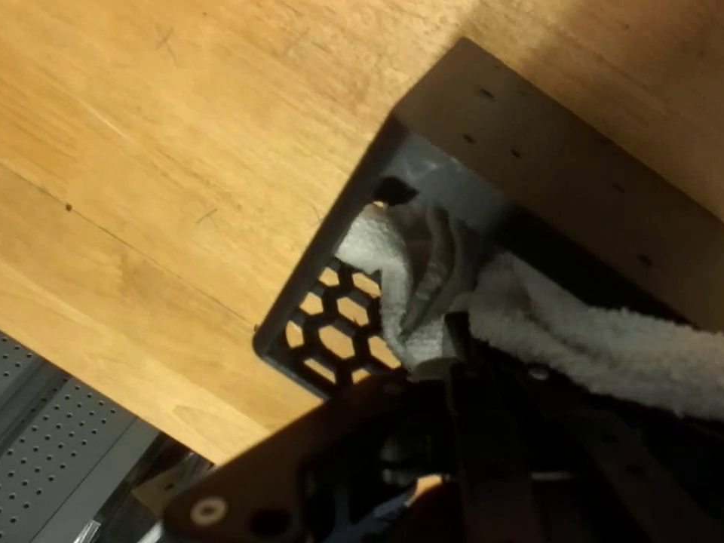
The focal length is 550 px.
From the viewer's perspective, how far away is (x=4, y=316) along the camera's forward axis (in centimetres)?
41.0

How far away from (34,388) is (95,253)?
627mm

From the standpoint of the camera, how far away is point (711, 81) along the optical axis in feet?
0.67

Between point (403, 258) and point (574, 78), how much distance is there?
109mm

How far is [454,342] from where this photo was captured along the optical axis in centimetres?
14.9

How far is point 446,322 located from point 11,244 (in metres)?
0.33

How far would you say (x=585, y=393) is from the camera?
12.1 centimetres

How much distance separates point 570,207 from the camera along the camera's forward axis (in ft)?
0.45

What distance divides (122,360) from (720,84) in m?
0.38

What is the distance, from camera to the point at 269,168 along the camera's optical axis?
28.1 centimetres

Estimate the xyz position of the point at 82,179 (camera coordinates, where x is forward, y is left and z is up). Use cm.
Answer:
(32.1, 16.0, 5.3)

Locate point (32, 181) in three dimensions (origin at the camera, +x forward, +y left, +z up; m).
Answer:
(0.334, 0.196, 0.054)

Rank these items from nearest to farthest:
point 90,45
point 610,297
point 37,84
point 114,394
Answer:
point 610,297 → point 90,45 → point 37,84 → point 114,394

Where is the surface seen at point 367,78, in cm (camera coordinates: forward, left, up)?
(24.3, -0.3, 8.4)

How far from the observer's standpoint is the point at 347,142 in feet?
0.86

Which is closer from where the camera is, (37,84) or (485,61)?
(485,61)

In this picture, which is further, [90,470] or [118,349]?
[90,470]

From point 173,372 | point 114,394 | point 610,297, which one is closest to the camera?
point 610,297

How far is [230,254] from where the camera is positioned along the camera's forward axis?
1.040 feet

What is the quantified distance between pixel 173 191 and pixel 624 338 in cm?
25.2

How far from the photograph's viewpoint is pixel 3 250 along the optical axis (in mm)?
373

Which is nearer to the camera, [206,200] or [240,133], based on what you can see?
[240,133]

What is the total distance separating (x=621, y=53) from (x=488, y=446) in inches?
7.06
